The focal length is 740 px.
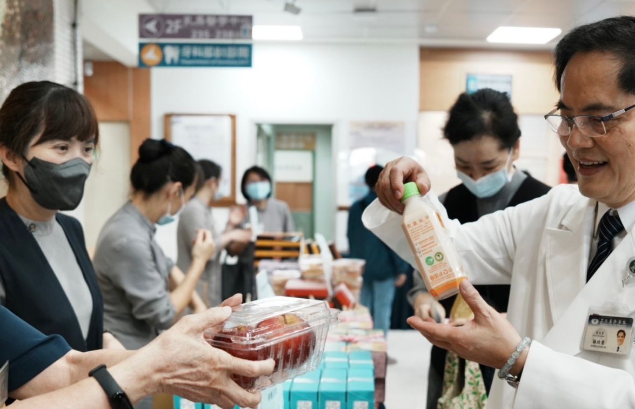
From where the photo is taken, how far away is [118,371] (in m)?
1.19

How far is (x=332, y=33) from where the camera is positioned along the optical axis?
9.76m

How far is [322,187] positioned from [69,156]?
8257 mm

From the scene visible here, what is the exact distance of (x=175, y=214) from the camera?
3953 millimetres

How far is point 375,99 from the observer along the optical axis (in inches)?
402

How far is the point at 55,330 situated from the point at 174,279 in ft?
7.53

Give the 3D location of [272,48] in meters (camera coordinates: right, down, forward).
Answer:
(-0.61, -2.11, 10.16)

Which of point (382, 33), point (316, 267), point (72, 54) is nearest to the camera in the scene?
point (316, 267)

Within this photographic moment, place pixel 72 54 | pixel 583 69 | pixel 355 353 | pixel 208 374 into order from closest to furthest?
pixel 208 374 → pixel 583 69 → pixel 355 353 → pixel 72 54

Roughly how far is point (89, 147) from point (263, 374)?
4.41ft

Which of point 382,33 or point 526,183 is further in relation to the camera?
point 382,33

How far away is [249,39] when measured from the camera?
258 inches

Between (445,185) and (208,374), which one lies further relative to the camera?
(445,185)

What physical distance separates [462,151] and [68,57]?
13.1 feet

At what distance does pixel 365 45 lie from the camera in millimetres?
10194

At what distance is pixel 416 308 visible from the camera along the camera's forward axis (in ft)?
10.1

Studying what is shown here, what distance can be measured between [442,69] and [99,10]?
492 cm

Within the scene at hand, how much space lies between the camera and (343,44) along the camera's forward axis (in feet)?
33.5

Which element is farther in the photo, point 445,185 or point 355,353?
point 445,185

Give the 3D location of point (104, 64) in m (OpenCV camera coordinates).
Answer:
(-2.89, -1.90, 10.00)

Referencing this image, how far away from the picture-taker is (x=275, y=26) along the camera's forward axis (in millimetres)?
9275

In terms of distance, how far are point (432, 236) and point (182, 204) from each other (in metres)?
2.50

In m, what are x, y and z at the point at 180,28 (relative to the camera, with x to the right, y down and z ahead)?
(-1.16, -1.48, 6.30)
